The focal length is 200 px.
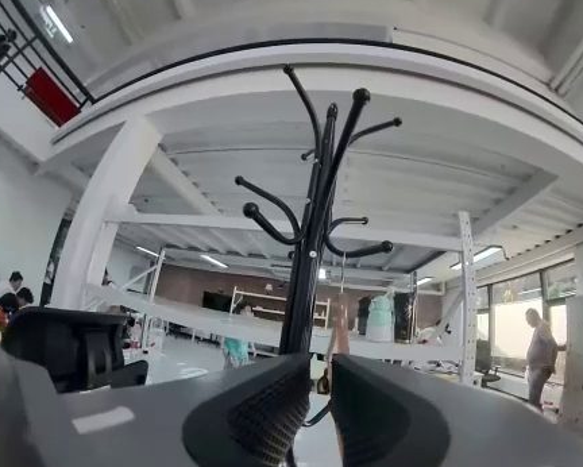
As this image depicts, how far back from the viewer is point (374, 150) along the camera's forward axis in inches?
62.28

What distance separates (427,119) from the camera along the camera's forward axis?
3.058ft

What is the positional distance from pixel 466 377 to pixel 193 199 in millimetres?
3117

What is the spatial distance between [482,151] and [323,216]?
1848 millimetres

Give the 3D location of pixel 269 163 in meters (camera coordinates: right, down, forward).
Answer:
(-0.231, -0.693, 2.029)

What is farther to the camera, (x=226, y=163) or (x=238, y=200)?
(x=238, y=200)

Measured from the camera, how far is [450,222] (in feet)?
7.268

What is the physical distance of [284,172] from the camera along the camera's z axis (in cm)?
211.0

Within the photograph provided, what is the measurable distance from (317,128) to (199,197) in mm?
2751

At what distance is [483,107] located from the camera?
0.787 m

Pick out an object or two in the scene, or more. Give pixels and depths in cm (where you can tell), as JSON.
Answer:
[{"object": "hanger", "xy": [336, 321]}, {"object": "coat rack", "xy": [313, 226], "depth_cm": 34.1}]

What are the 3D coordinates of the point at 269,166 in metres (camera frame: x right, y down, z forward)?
(-0.235, -0.679, 2.073)

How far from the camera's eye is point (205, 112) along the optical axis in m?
1.242

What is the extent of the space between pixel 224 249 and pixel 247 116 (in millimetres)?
858

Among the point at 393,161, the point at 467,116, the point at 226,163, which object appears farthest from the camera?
the point at 226,163

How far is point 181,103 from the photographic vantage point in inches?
46.95

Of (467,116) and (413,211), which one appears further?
(413,211)

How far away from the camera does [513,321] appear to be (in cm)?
233.7
